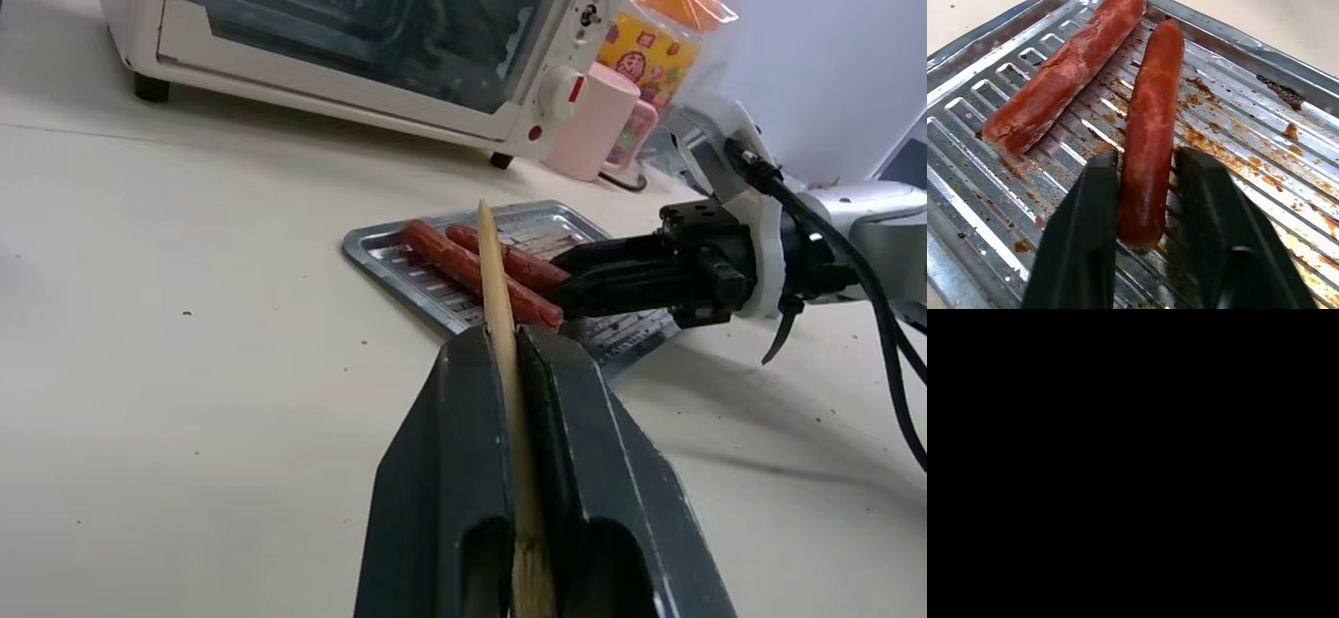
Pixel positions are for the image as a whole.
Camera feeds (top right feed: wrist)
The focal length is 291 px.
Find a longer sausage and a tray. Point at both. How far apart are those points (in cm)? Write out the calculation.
Longer sausage: pixel (1062, 72), depth ≈ 10.7 cm
Tray: pixel (971, 82), depth ≈ 12.4 cm
Offset in the image plane ≈ 4.4 cm
Depth offset = 12.4 - 10.7 = 1.7 cm
Straight-line distance = √(offset in the image plane² + depth offset²) = √(4.4² + 1.7²) = 4.7 cm
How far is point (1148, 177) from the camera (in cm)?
8.6
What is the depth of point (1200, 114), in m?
0.117
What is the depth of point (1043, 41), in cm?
14.0
